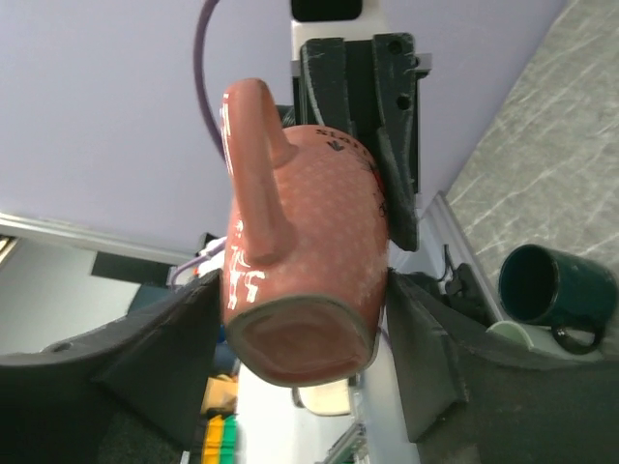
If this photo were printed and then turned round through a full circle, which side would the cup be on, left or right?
Right.
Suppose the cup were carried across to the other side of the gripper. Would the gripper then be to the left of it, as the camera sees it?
No.
